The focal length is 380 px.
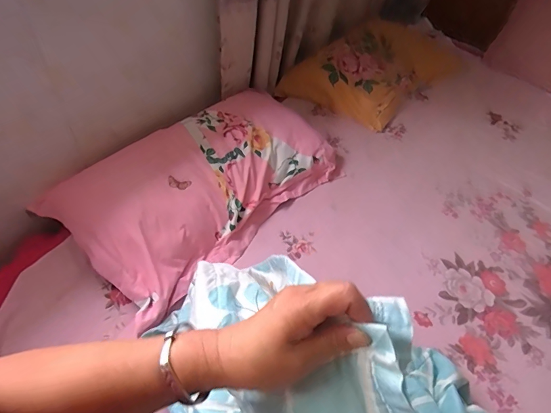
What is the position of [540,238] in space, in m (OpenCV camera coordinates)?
(0.680, 0.083, 0.975)

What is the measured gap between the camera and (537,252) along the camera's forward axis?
946 millimetres

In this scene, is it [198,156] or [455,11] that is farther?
[455,11]

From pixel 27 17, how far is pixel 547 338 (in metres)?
1.22

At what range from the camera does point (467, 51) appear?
1.61 meters

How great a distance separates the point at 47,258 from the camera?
81.5 centimetres

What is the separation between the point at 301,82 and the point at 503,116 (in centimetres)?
72.9

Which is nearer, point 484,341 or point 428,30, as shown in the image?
point 484,341

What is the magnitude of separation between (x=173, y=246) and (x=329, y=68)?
2.593ft

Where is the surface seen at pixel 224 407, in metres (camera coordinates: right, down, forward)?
(-0.067, 0.263, 0.497)

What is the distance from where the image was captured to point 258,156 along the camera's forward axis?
97.2 cm

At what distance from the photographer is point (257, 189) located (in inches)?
37.25

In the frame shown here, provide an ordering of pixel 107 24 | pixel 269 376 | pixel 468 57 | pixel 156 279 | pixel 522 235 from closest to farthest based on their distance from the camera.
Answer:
pixel 269 376, pixel 156 279, pixel 107 24, pixel 522 235, pixel 468 57

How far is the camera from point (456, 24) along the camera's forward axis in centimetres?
174.3

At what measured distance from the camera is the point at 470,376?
2.438ft

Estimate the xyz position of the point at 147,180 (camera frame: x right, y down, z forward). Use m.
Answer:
(-0.288, -0.059, 0.858)

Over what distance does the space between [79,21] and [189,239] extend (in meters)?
0.52

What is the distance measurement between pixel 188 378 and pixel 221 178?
2.165ft

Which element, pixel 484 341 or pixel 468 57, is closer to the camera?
pixel 484 341

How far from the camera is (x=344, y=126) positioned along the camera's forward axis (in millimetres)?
1212

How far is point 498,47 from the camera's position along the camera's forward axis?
5.007 ft

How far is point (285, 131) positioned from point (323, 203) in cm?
22.3

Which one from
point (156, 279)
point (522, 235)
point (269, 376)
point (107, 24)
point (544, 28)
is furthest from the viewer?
point (544, 28)
